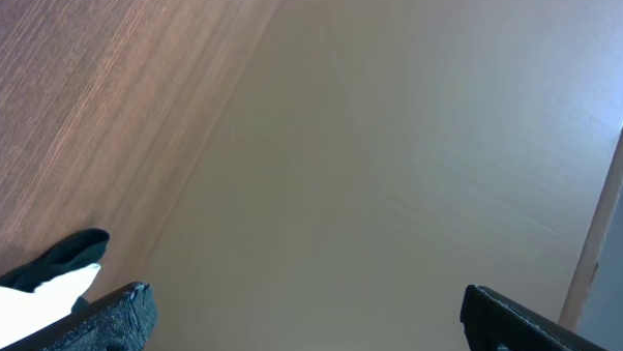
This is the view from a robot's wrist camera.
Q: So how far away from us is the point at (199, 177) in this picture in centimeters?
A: 59.7
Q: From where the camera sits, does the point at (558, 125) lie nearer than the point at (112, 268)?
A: No
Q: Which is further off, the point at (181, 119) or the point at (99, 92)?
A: point at (181, 119)
